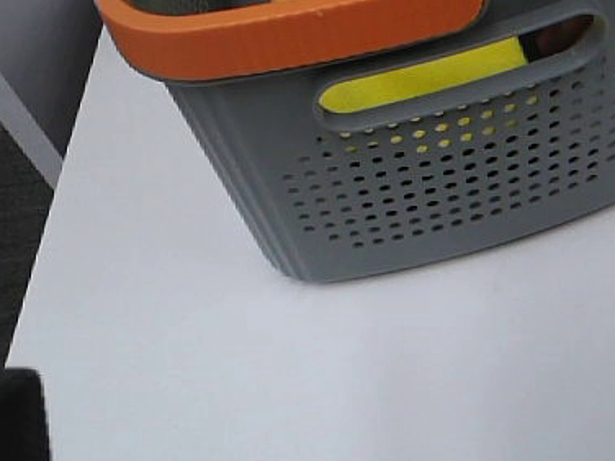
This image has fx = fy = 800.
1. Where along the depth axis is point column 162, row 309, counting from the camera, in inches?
18.5 in
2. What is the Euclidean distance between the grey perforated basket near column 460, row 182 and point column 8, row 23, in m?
0.413 m
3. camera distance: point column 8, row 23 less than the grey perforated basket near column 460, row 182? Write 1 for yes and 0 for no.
0
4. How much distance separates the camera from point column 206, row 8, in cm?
52.8 cm
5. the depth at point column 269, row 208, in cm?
38.0 cm
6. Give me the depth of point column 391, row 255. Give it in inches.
16.5 in
